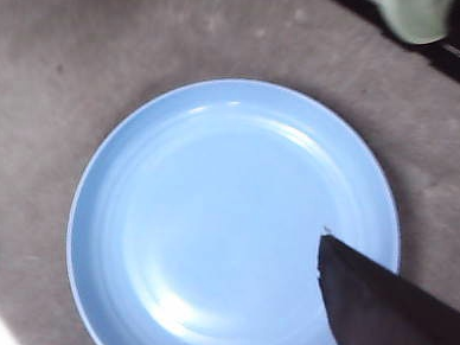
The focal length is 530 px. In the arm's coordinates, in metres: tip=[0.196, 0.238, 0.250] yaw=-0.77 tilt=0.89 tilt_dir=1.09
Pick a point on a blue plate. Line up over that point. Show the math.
Blue plate: at (231, 241)
Where the gripper would land: (277, 340)
Offset right in the picture ~ -0.022 m
Offset up in the picture ~ 0.058 m
Picture right, in the arm's axes = (cos(yaw), sin(yaw)) = (cos(-0.77), sin(-0.77)) = (0.718, -0.696)
Picture up, in the arm's axes = (-sin(yaw), cos(yaw)) = (0.696, 0.718)
Move = offset right * picture right + offset up * picture up = -0.022 * (0.718, -0.696) + 0.058 * (0.696, 0.718) = (0.025, 0.057) m
New position = tip + move = (0.196, 0.238) + (0.025, 0.057) = (0.221, 0.295) m
Distance to move = sqrt(0.025**2 + 0.057**2) = 0.062 m
Lined up to begin with (within 0.02 m)? 0.062 >= 0.02, so no
